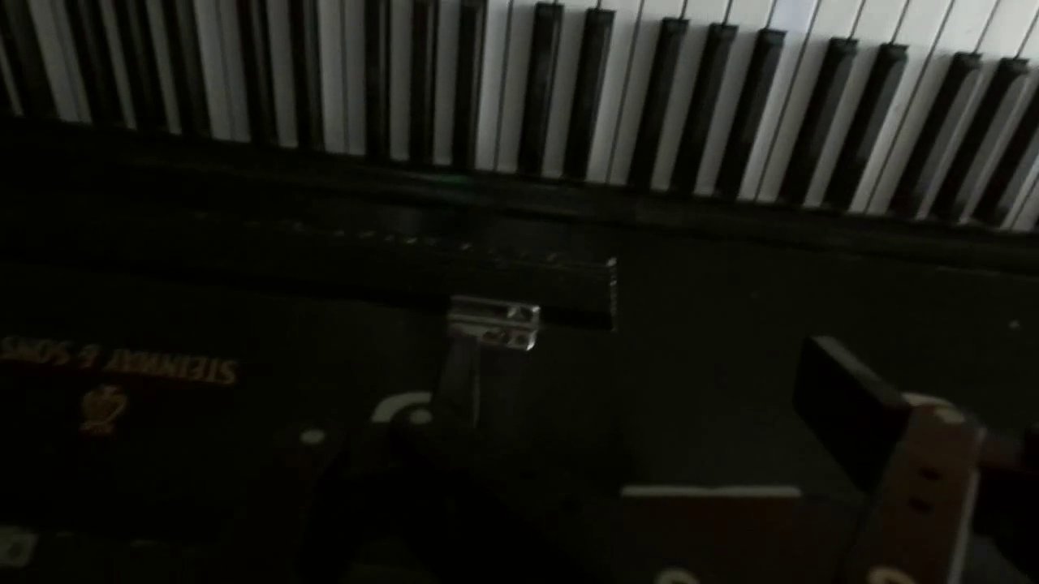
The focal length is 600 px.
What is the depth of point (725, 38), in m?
0.33
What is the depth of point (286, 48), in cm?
34.5
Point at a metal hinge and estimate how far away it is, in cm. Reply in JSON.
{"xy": [495, 324], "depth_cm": 29.2}
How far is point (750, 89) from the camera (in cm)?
34.3
